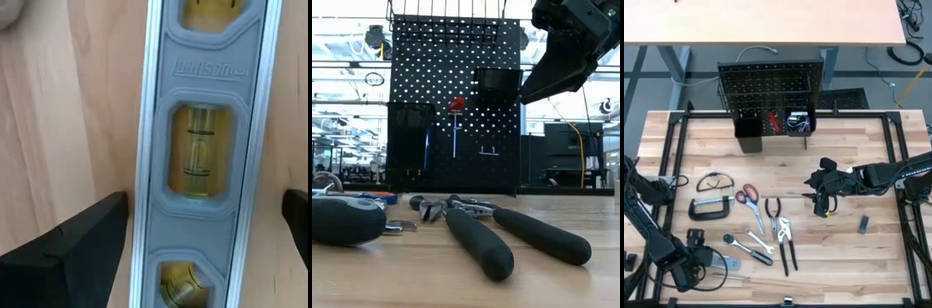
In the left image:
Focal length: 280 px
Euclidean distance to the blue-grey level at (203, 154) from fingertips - 3.0 centimetres
